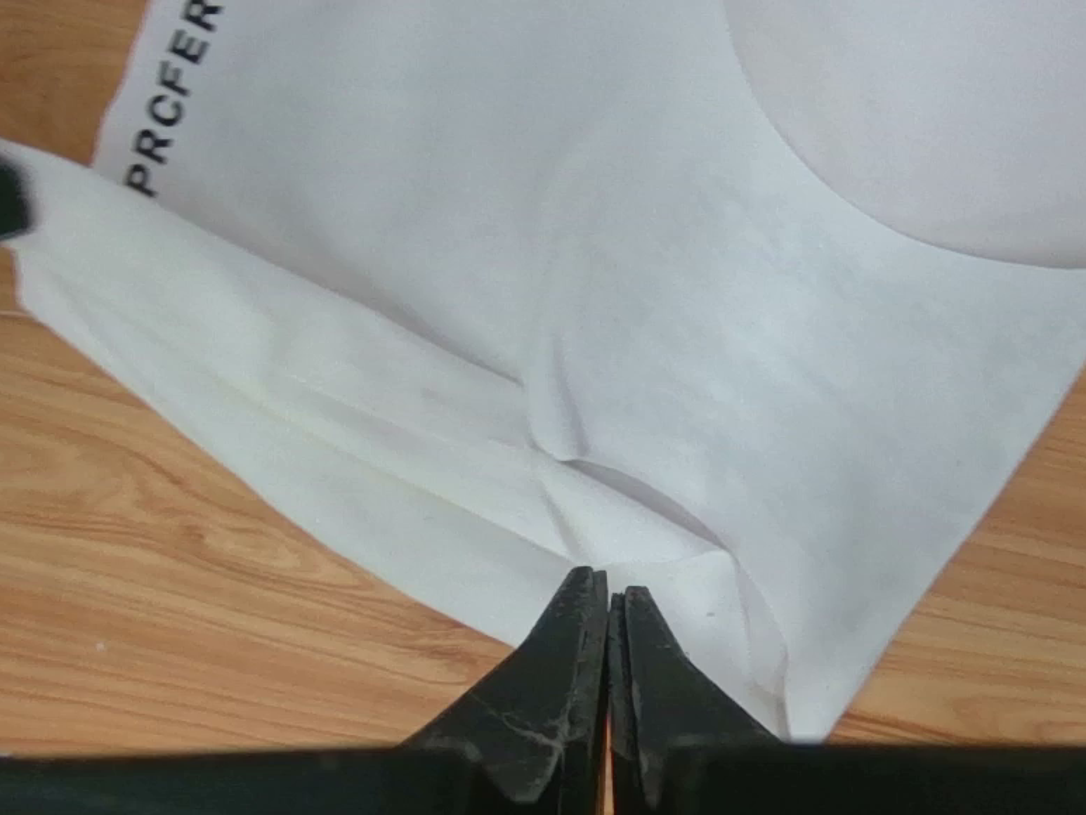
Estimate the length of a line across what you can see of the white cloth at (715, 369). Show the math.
Actual size ≈ 22.4 cm
Endpoints: (106, 369), (1078, 369)
Size in the image = 1078 - 106 = 972 px
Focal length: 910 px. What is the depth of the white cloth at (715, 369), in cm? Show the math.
Depth = focal length · actual size / size in the image = 910 · 22.4 / 972 = 21.0 cm
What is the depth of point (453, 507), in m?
0.217
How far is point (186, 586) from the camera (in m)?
0.229
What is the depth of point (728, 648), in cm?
21.9
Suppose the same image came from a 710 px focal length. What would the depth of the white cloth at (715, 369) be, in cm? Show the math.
Depth = focal length · actual size / size in the image = 710 · 22.4 / 972 = 16.4 cm
